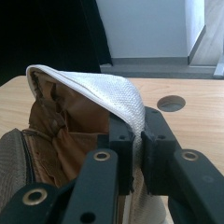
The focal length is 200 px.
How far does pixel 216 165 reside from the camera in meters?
0.242

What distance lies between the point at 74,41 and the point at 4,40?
0.443m

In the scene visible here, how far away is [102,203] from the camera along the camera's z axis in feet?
0.164

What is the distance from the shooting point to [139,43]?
176.0 centimetres

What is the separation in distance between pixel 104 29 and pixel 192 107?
5.457 ft

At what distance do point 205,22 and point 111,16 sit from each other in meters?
1.186

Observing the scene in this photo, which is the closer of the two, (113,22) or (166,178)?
(166,178)

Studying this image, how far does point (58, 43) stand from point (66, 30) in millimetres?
128

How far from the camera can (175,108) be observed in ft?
1.135

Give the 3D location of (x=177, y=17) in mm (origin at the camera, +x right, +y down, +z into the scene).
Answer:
(488, -701, 1482)

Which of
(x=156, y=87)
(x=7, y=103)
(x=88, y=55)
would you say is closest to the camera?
(x=156, y=87)

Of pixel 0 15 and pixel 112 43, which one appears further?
pixel 112 43

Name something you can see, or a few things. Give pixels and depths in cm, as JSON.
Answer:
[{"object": "lid", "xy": [106, 95], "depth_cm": 9.5}]

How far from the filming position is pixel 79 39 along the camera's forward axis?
4.600 feet

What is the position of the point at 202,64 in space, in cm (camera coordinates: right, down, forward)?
(71.7, -37.8, 157.5)

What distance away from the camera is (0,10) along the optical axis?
1.129 m

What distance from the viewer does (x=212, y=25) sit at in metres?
2.147

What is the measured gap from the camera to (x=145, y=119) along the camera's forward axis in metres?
0.092
